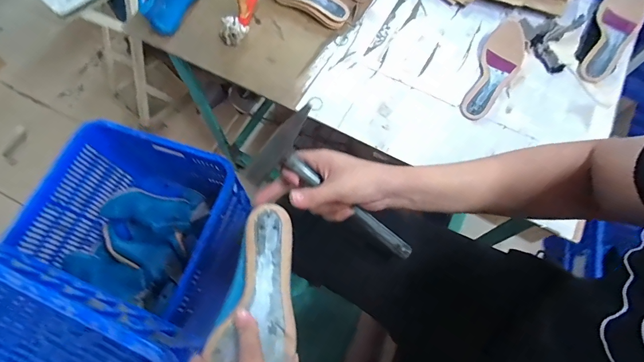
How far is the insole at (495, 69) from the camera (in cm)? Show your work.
Opposite edges: (515, 19), (476, 120)
Physical size parallel to the image plane ≈ 21.5 cm
Apparent size = sqrt((515 - 476)^2 + (120 - 19)^2) = 108 px
Focal length ≈ 360 px
Distance = focal length * physical size / apparent size = 360 * 21.5 / 108 = 71.7 cm
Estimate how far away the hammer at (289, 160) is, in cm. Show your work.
Opposite edges: (300, 109), (406, 258)
Physical size parallel to the image plane ≈ 23.1 cm
Apparent size = sqrt((406 - 300)^2 + (258 - 109)^2) = 183 px
Distance = focal length * physical size / apparent size = 360 * 23.1 / 183 = 45.4 cm
